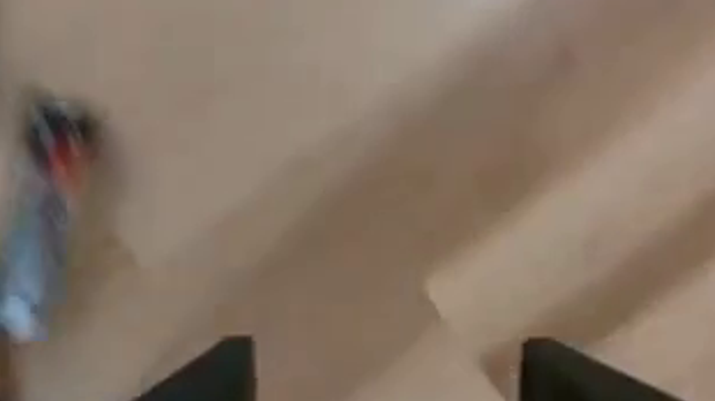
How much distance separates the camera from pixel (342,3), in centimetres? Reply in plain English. Relative to the camera, pixel (342,3) sits at a depth of 16.9cm.
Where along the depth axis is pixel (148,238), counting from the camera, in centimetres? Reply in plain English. From the viewpoint of this photo, pixel (148,238) is 16.9cm away.
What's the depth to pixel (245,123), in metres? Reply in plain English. Along the camera's viewing axis, pixel (245,123) is 0.169m out.
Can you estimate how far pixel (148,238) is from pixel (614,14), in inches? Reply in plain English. The estimated distance from pixel (148,238) to pixel (614,14) is 4.8in.
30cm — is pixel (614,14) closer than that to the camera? Yes
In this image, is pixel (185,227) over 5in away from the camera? Yes
